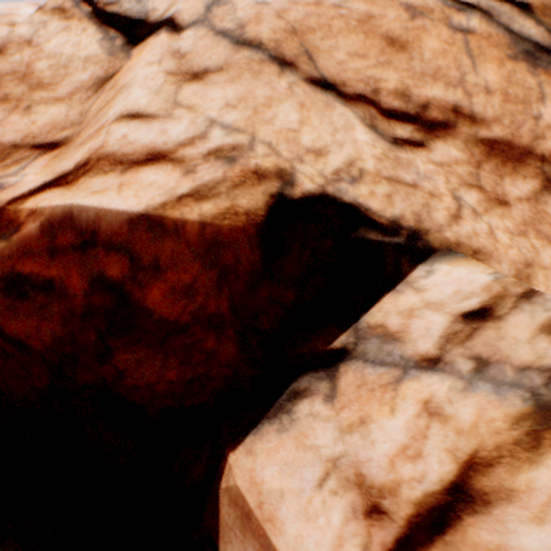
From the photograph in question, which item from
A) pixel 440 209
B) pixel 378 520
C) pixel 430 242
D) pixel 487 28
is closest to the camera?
pixel 378 520

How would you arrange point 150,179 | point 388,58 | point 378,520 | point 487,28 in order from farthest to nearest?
1. point 487,28
2. point 388,58
3. point 150,179
4. point 378,520

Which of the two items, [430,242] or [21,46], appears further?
[21,46]

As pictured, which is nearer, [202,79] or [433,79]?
[202,79]

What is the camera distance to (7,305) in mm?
4420

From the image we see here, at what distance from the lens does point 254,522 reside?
11.4ft

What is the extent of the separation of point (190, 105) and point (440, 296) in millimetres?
2699

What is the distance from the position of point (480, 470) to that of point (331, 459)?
90 centimetres

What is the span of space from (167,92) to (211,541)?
3.85 m

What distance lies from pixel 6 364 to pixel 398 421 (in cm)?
346

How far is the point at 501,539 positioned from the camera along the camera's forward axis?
9.26 ft

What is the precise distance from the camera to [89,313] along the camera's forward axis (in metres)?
4.18

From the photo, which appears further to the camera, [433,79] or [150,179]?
[433,79]

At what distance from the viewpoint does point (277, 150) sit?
15.8 feet

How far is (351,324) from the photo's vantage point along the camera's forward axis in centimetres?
437

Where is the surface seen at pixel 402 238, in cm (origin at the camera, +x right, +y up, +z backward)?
(100, 25, -464)

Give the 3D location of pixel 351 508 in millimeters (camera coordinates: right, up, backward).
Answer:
(462, -1422, -3236)

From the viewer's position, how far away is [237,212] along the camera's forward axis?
4185 millimetres

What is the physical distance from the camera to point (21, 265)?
4380 millimetres

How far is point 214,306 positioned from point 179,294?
0.90ft

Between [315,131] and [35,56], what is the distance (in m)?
3.42

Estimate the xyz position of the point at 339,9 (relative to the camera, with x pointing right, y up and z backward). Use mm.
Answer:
(662, 2804, -6626)

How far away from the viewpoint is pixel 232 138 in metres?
4.79
